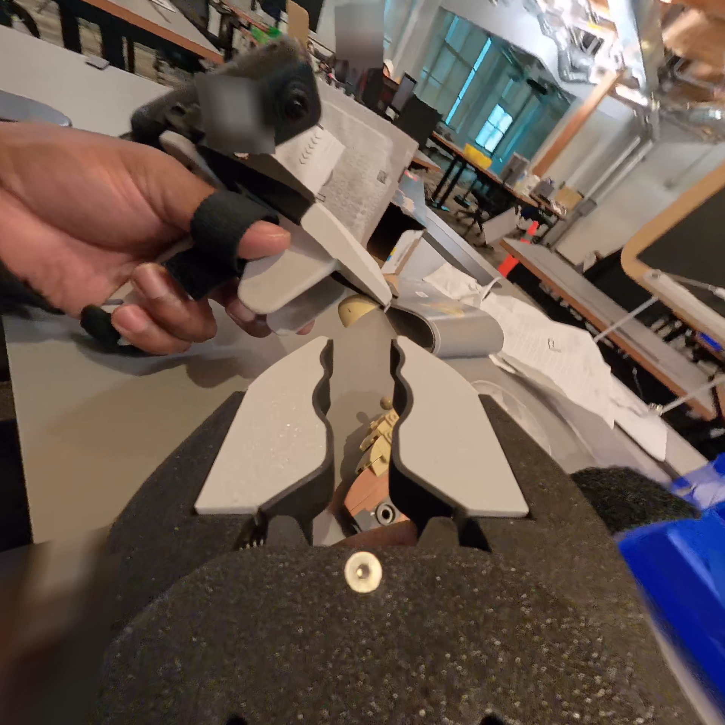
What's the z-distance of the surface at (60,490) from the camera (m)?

0.132 metres

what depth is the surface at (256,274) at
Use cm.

14.4 centimetres

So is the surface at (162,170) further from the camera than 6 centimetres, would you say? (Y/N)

Y

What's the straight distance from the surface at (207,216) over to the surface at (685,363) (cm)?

242.3 centimetres

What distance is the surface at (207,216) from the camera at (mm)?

131 millimetres

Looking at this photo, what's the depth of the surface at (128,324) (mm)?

148 millimetres

